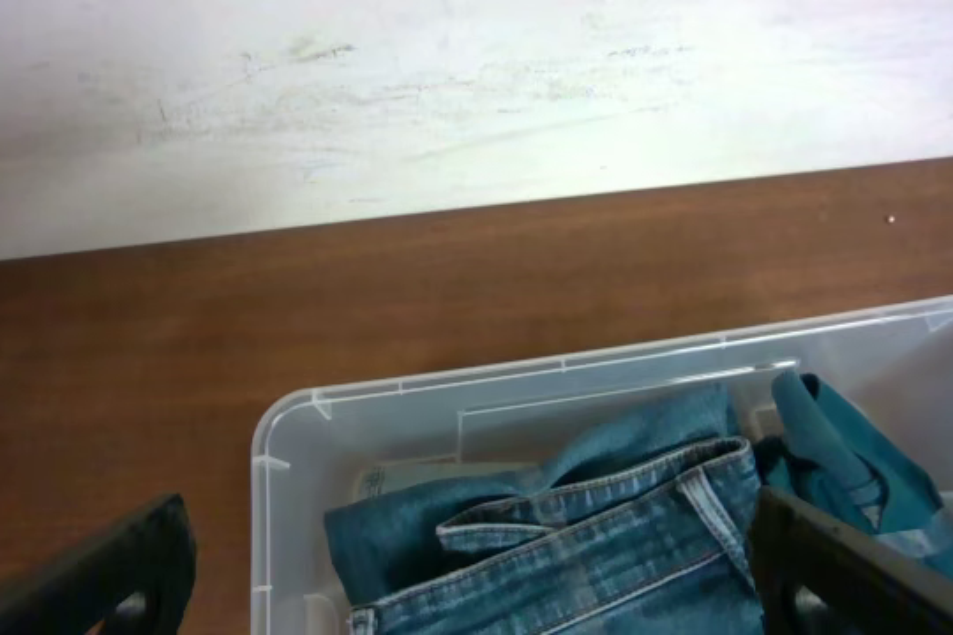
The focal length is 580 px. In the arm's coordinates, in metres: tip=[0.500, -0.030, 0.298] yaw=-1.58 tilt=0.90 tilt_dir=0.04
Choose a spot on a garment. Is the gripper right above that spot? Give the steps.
Garment: pixel (835, 464)
Going straight down, the gripper lands at: (493, 563)
Gap right in the picture ~ 0.158 m
Gap up in the picture ~ 0.042 m
Picture right, in the arm's axes = (cos(yaw), sin(yaw)) = (cos(-1.58), sin(-1.58)) = (-0.009, -1.000)
Picture up, in the arm's axes = (-sin(yaw), cos(yaw)) = (1.000, -0.009)
Move = gap right * picture right + gap up * picture up = 0.158 * (-0.009, -1.000) + 0.042 * (1.000, -0.009) = (0.041, -0.158) m
Target = tip + move = (0.500, -0.030) + (0.041, -0.158) = (0.541, -0.188) m
Length of the move = sqrt(0.041**2 + (-0.158)**2) = 0.163 m
Lined up (within 0.02 m)? 0.163 >= 0.02, so no
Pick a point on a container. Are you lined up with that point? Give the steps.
Container: pixel (929, 360)
Going straight down, the gripper lands at: (493, 563)
Gap right in the picture ~ 0.245 m
Gap up in the picture ~ 0.108 m
Picture right, in the arm's axes = (cos(yaw), sin(yaw)) = (cos(-1.58), sin(-1.58)) = (-0.009, -1.000)
Picture up, in the arm's axes = (-sin(yaw), cos(yaw)) = (1.000, -0.009)
Move = gap right * picture right + gap up * picture up = 0.245 * (-0.009, -1.000) + 0.108 * (1.000, -0.009) = (0.106, -0.246) m
Target = tip + move = (0.500, -0.030) + (0.106, -0.246) = (0.606, -0.276) m
Length of the move = sqrt(0.106**2 + (-0.246)**2) = 0.268 m
Lined up (within 0.02 m)? 0.268 >= 0.02, so no
